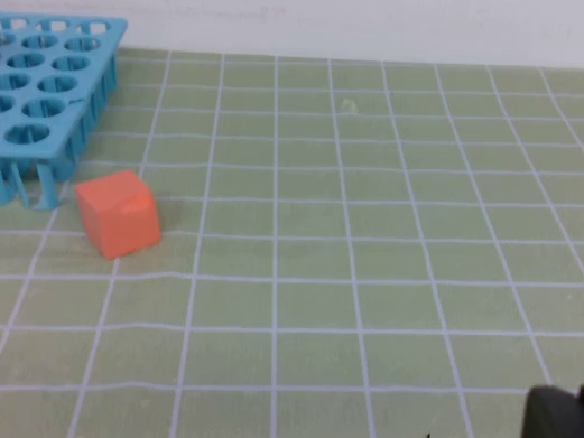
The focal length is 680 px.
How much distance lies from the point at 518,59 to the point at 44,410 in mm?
526

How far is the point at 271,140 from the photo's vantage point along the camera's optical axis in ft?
1.768

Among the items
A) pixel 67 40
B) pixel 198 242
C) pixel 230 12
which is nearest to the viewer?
pixel 198 242

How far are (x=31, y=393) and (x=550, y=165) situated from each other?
40.3cm

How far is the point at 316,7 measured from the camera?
2.040ft

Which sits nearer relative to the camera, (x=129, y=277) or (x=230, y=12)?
(x=129, y=277)

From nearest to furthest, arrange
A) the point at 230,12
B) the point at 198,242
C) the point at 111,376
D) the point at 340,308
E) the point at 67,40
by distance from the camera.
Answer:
the point at 111,376
the point at 340,308
the point at 198,242
the point at 67,40
the point at 230,12

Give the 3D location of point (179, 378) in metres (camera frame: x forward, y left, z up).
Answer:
(0.353, 0.059, -0.084)

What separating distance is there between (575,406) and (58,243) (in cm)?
38.1

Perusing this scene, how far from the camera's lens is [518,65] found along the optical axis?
0.659 metres

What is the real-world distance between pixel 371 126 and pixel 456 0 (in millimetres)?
154

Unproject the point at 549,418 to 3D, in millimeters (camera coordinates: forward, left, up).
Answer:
(98, -38, -29)

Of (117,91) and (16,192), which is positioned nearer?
(16,192)

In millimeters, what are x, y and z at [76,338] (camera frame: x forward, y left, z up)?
(371, 118, -66)

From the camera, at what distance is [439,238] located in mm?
455

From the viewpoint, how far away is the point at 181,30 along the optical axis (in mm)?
634

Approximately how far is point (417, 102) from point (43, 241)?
334 mm

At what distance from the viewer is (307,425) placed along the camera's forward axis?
33.5 cm

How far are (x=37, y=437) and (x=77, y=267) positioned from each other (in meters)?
0.120

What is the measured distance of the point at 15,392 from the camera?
0.341 metres

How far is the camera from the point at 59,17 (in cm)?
57.3

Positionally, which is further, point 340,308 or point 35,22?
point 35,22

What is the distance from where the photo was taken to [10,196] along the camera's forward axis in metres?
0.458
